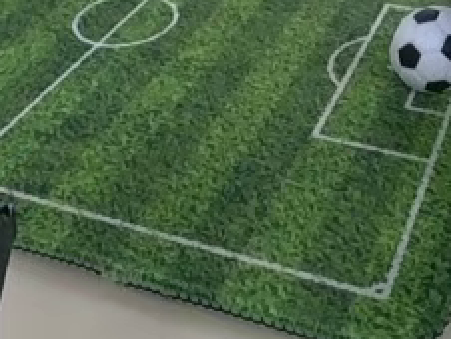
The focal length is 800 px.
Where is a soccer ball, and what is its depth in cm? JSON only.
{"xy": [434, 40], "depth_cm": 19.7}
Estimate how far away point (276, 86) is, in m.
0.21
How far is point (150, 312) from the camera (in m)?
0.15
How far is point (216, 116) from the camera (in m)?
0.20
